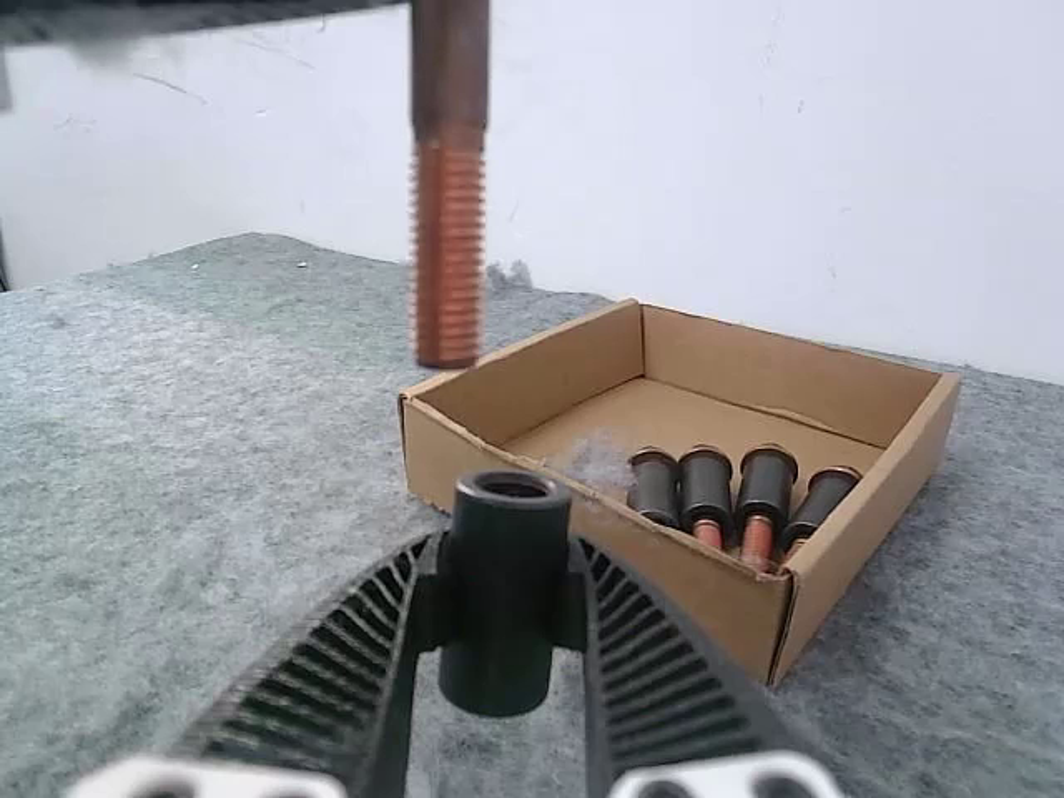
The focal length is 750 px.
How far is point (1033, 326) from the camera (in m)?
0.364
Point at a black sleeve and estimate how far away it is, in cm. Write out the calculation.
Position in the image: (501, 639)
Endpoints: (500, 717), (506, 471)
Size in pixels = sqrt((506 - 500)^2 + (717 - 471)^2) = 246 px
Physical size ≈ 3.9 cm
Depth = focal length * physical size / size in pixels = 750 * 3.9 / 246 = 11.9 cm
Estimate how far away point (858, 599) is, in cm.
22.5
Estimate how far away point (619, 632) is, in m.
0.098
